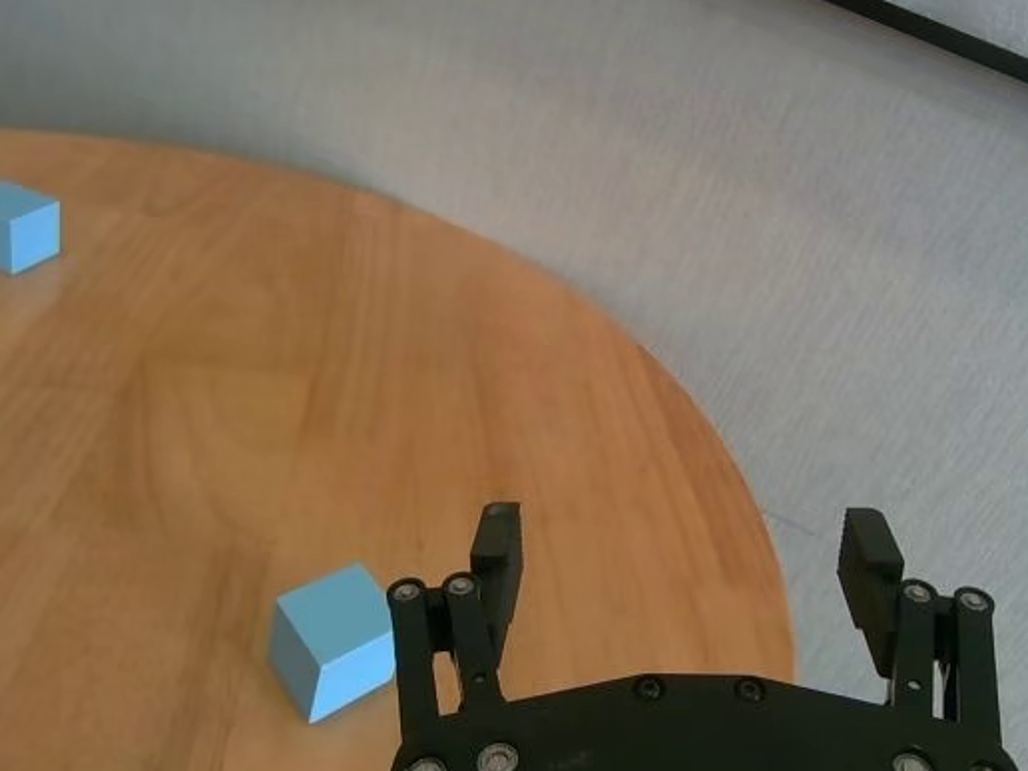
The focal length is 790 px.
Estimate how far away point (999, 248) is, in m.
0.492
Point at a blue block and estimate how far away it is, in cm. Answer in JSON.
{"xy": [333, 626], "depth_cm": 24.7}
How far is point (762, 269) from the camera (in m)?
0.541
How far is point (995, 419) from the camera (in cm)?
53.6
